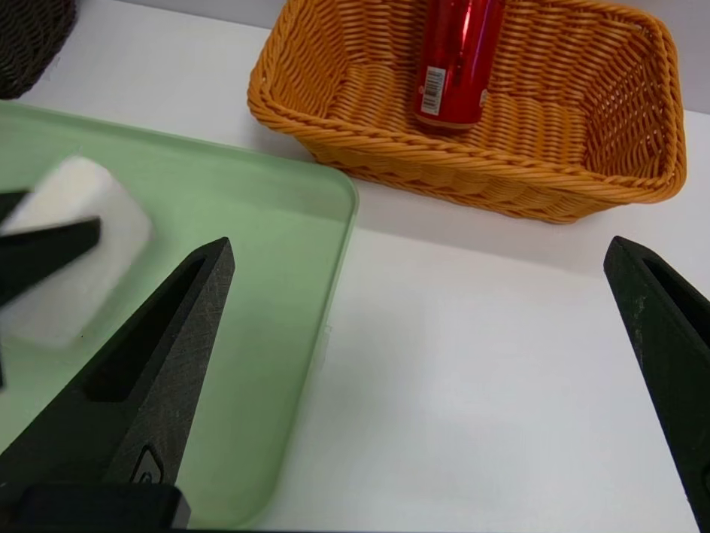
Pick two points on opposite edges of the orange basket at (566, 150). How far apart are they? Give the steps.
Physical size ≈ 29.6 cm
Edge pixels: (250, 111), (684, 111)
Apparent size = 684 − 250 = 434 px
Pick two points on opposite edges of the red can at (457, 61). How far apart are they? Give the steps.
Physical size ≈ 5.4 cm
Edge pixels: (421, 55), (491, 67)
Apparent size = √((491 − 421)² + (67 − 55)²) = 71 px
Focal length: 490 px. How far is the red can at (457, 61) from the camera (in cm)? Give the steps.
Depth = focal length × physical size / apparent size = 490 × 5.4 / 71 = 37.3 cm
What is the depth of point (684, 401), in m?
0.083
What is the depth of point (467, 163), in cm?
30.9
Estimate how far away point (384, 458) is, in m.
0.304
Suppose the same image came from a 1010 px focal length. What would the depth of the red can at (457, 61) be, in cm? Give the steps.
Depth = focal length × physical size / apparent size = 1010 × 5.4 / 71 = 76.8 cm
